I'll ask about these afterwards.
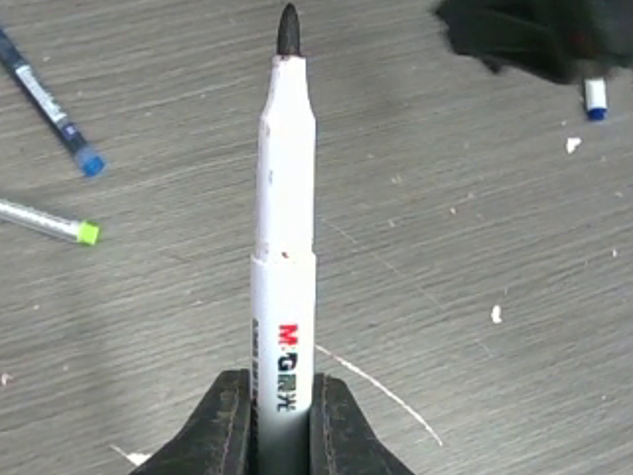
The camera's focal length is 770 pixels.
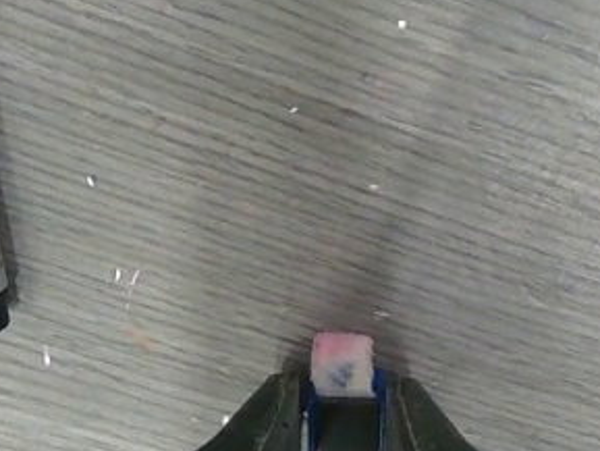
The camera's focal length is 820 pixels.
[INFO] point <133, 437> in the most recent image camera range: 15.5 cm.
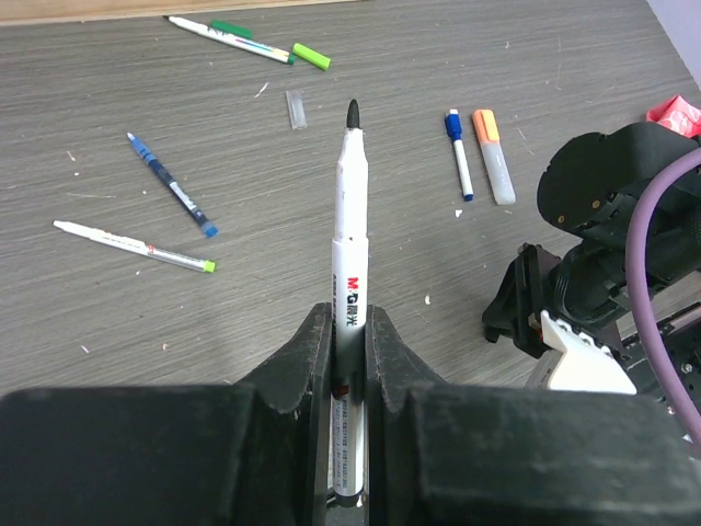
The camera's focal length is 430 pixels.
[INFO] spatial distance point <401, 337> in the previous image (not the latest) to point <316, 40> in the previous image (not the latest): 5.3 cm.
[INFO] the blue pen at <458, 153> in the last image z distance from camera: 47.6 cm.
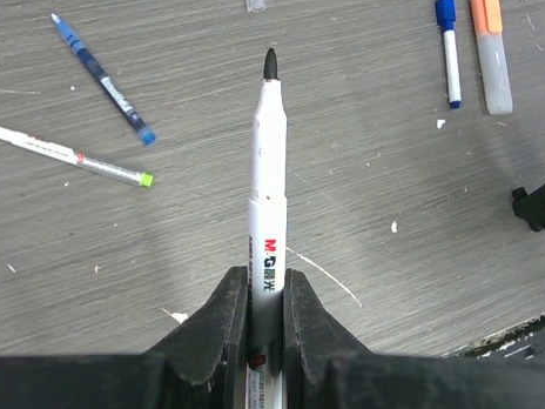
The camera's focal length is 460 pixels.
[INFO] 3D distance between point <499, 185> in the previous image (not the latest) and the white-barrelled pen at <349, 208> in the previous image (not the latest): 40.5 cm.
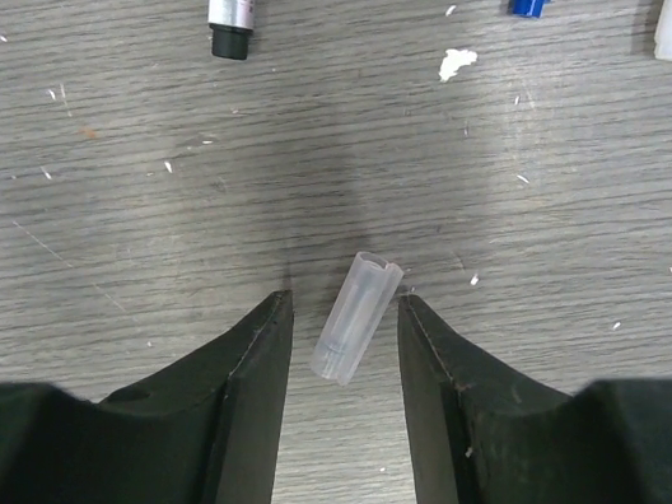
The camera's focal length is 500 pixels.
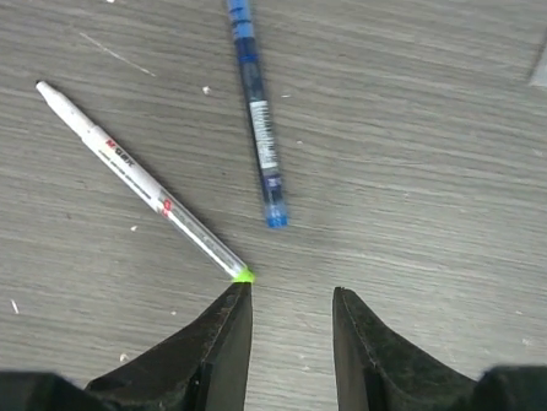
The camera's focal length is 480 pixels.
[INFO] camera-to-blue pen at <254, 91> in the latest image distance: 21.8 cm.
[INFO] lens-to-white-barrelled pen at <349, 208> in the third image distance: 11.0 cm.
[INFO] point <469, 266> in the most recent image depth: 23.7 cm.
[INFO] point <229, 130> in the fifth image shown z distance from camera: 13.7 cm.
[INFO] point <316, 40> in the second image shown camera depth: 12.7 cm.
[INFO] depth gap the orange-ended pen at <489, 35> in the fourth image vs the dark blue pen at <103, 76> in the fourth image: 8.2 cm.
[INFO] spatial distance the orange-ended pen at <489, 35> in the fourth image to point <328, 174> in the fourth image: 20.4 cm.
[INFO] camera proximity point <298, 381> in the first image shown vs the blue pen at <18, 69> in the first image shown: Point <298, 381> in the first image shown.
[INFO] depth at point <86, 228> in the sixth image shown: 23.1 cm.
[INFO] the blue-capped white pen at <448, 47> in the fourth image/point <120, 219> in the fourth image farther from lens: The blue-capped white pen at <448, 47> in the fourth image.
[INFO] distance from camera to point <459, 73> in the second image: 12.7 cm.
